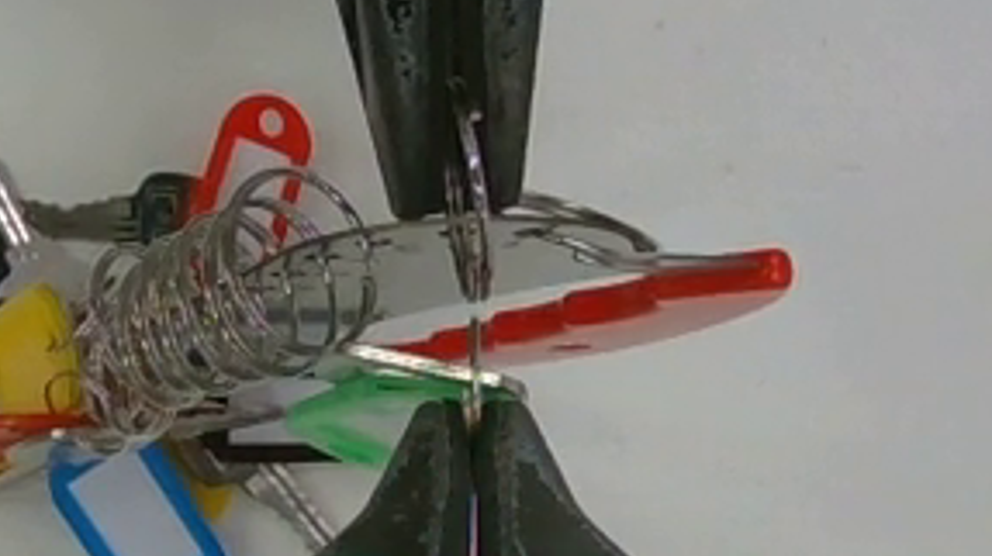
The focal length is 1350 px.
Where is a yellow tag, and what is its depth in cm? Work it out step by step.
Location: (29, 357)
Endpoints: (17, 294), (37, 414)
Size in pixels = √((37 − 17)² + (414 − 294)²) = 122 px
Actual size ≈ 2.2 cm
Depth = focal length × actual size ÷ size in pixels = 1350 × 2.2 ÷ 122 = 24.3 cm
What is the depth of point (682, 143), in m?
0.363
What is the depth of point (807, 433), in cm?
35.7
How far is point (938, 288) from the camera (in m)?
0.391
